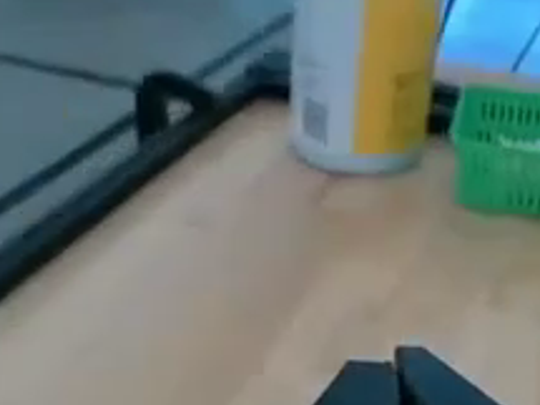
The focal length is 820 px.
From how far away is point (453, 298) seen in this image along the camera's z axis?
492 mm

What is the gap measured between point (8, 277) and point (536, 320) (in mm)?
314

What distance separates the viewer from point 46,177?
8.242 ft

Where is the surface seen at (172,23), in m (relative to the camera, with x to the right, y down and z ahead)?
(-0.446, -0.822, 3.827)

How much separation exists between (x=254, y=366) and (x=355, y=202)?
7.67 inches

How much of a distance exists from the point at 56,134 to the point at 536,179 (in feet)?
7.80

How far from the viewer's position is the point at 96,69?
10.866 ft

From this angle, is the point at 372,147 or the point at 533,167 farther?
the point at 372,147

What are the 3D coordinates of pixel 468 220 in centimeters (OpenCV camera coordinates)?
(14.2, 1.3, 57.3)

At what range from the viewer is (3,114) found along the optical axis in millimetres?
2895

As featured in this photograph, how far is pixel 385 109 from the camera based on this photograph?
60.4 cm

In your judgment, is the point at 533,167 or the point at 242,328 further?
the point at 533,167

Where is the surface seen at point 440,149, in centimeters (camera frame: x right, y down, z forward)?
(14.3, -4.3, 67.1)

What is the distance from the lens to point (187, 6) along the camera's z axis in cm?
407.5

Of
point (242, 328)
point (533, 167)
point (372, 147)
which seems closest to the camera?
point (242, 328)

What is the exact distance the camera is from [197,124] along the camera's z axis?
0.68 metres

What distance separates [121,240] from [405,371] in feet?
1.52

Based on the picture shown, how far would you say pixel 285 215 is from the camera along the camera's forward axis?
578mm

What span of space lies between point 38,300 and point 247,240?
0.14 metres

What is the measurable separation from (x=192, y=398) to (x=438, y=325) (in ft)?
0.49

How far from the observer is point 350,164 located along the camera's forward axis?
0.62 m

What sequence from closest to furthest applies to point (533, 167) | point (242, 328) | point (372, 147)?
1. point (242, 328)
2. point (533, 167)
3. point (372, 147)
